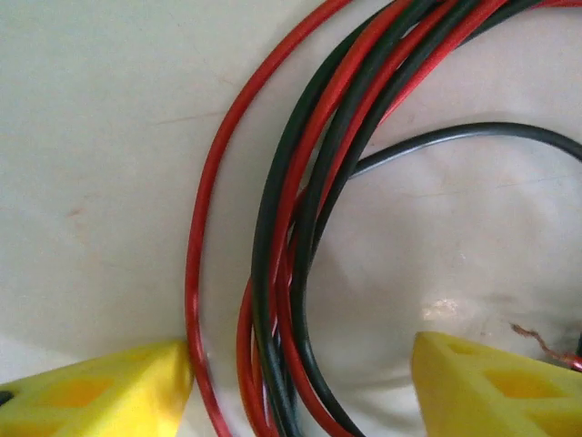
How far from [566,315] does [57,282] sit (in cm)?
13.6

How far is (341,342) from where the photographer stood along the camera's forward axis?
0.312 feet

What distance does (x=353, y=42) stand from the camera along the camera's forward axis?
7.4cm

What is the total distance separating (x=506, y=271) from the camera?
96 mm

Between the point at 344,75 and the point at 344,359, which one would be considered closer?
the point at 344,75

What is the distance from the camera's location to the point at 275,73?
0.079 metres

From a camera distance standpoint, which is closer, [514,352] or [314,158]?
[314,158]

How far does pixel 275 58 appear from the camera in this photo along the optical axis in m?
0.077

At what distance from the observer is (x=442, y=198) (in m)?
0.090

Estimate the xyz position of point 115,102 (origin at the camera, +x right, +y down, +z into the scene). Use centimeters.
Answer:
(-3.8, -2.5, 7.6)

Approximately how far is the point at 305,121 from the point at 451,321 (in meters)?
0.068

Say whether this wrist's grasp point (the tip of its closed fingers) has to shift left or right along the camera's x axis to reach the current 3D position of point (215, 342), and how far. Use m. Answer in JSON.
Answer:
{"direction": "left", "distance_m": 0.021}

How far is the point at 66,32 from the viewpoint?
2.85 inches

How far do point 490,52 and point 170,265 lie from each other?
0.091m

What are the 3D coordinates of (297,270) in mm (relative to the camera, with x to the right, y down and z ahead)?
(1, 12, 79)

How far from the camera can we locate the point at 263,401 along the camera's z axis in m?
0.089

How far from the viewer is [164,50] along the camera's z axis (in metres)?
0.075

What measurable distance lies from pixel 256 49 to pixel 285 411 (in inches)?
3.26

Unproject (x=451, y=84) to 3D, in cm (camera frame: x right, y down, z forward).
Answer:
(3.8, -3.2, 8.4)

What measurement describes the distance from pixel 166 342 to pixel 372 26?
3.32 inches

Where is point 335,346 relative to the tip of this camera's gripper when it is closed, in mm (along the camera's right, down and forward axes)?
(10, -1, 2)

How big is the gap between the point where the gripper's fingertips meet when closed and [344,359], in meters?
0.013

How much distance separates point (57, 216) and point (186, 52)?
4.6 cm
